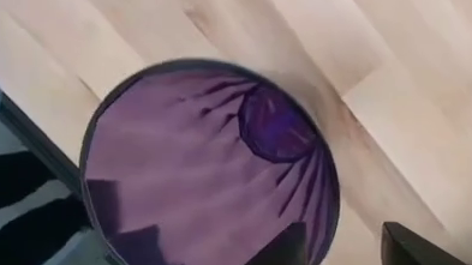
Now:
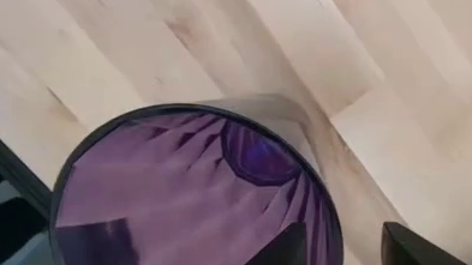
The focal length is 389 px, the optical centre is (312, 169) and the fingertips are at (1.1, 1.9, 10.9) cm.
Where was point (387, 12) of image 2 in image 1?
out of view
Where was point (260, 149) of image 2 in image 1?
[276, 127]
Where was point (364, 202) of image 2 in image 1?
[376, 175]
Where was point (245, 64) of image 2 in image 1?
[257, 44]
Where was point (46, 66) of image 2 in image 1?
[76, 58]
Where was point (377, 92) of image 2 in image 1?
[386, 68]
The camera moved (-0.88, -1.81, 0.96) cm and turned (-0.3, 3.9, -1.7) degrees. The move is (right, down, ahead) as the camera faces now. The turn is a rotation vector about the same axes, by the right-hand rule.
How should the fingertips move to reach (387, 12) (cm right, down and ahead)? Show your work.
Same point in image 1: out of view, so can't triangulate
Depth ≈ 23.6 cm
Right of the camera = (x - centre x) · depth / focal length = (387 - 312) · 23.6 / 389 = 4.6 cm
Down from the camera = (y - centre y) · depth / focal length = (12 - 169) · 23.6 / 389 = -9.5 cm
From the fingertips = (right, down, depth) - fingertips = (4.6, -9.5, 23.6) - (1.1, 1.9, 10.9) = (3.5, -11.4, 12.7) cm
Would closing now pinch that exact spot? no
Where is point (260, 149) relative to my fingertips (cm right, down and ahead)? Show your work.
Same point in image 1: (276, 127)
Lens distortion: small
Without the rotation = (276, 127) rotated by (0.3, -3.9, 1.7) degrees = (250, 123)
Shift in y = 123 - 149 = -26 px
Pixels from centre = 123 - 169 = -46 px
Depth = (focal length · move down - pixels from centre · move ahead) / shift = (389 · (-1.81) - (-46) · 0.96) / (-26) = (-704.09 - (-44.16)) / (-26) = -659.93 / (-26) = 25.4 cm
Right of the camera = (x - centre x) · depth / focal length = (260 - 312) · 25.4 / 389 = -3.4 cm
Down from the camera = (y - centre y) · depth / focal length = (149 - 169) · 25.4 / 389 = -1.3 cm
From the fingertips = (right, down, depth) - fingertips = (-3.4, -1.3, 25.4) - (1.1, 1.9, 10.9) = (-4.5, -3.2, 14.5) cm
Would closing now pinch that exact spot? no
